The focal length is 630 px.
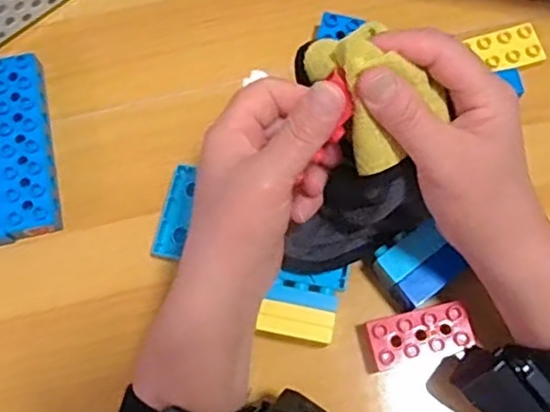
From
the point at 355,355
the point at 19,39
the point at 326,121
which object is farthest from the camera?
the point at 19,39

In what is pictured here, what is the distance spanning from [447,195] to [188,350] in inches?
5.95

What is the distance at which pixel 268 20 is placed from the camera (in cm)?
47.7

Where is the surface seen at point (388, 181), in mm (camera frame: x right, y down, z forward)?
(60, -13, 331)

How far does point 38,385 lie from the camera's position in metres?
0.397

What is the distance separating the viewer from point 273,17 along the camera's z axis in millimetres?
478

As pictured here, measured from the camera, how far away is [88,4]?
0.484 m

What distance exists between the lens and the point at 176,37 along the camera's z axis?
477 mm

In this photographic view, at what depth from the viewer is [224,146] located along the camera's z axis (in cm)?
32.9

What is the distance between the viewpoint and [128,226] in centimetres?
43.2

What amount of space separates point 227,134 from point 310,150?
0.052 metres

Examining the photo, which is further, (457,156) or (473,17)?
(473,17)

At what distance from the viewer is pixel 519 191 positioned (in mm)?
316

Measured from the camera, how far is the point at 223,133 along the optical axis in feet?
1.094

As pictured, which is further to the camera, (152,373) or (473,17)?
(473,17)

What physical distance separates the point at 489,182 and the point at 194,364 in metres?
0.173

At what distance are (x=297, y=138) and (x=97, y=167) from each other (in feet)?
0.647

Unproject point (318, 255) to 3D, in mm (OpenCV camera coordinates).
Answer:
(27, 31, 390)

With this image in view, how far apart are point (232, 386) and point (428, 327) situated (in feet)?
0.434

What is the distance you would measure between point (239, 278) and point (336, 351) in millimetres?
118

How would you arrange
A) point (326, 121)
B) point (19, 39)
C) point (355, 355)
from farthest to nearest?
point (19, 39) > point (355, 355) > point (326, 121)

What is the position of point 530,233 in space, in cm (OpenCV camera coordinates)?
(13.2, 1.4, 32.2)
